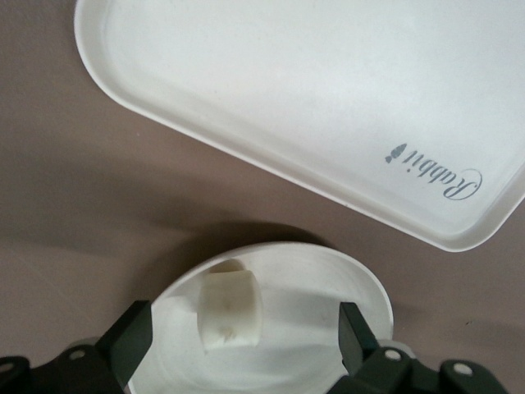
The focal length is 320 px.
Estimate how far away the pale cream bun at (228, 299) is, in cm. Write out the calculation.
True size: about 4.5 cm
Edge pixels: (227, 269), (230, 345)
Apparent size = sqrt((230 - 227)^2 + (345 - 269)^2) = 76 px
Depth = focal length * true size / apparent size = 320 * 4.5 / 76 = 18.9 cm
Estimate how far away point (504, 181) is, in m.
0.24
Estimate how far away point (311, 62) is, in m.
0.17
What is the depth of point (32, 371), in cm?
10.2
